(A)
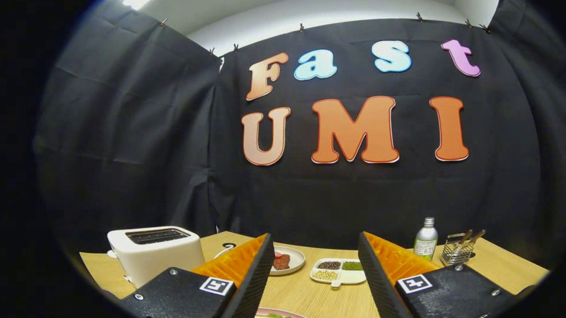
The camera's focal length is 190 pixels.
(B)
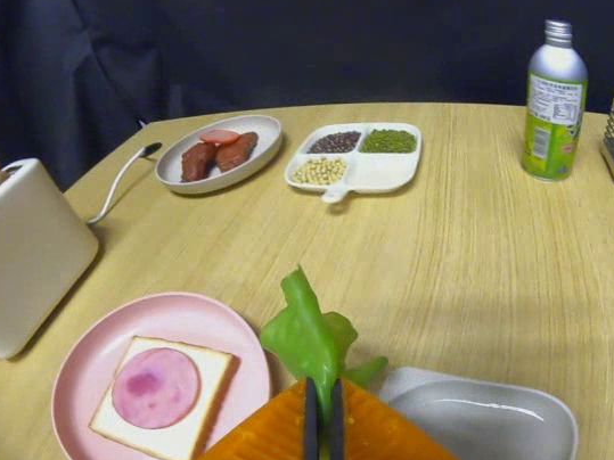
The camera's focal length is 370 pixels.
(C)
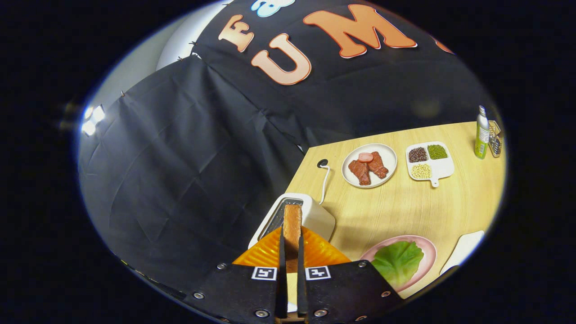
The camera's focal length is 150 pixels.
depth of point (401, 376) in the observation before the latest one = 22 centimeters.
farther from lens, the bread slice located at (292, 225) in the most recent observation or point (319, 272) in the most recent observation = The bread slice located at (292, 225) in the most recent observation.
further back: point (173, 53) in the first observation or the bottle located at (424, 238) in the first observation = Point (173, 53) in the first observation.
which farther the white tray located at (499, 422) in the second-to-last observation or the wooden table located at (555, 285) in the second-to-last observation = The wooden table.
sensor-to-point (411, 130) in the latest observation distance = 44 centimeters.
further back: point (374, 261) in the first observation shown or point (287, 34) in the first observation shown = Point (287, 34) in the first observation shown.
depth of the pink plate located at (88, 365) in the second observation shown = 28 centimeters.
